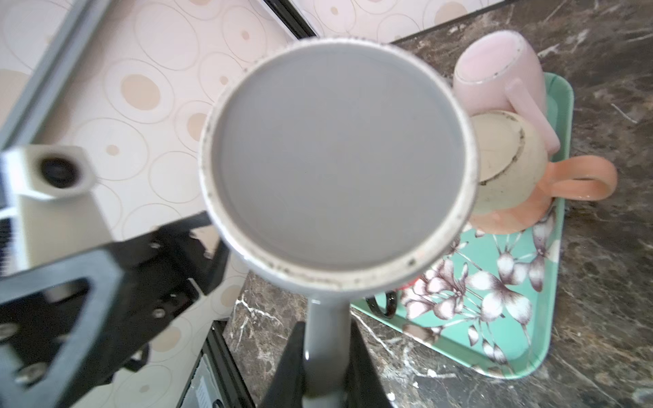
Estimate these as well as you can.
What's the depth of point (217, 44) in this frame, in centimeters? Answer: Estimated at 48.9 centimeters.
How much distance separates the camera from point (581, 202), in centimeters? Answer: About 21.4 centimeters.
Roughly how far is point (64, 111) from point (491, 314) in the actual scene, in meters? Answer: I'd say 0.651 meters.
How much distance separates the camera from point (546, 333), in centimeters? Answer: 18.7 centimeters, roughly.
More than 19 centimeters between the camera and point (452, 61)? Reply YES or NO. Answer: YES
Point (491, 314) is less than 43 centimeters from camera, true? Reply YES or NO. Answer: YES
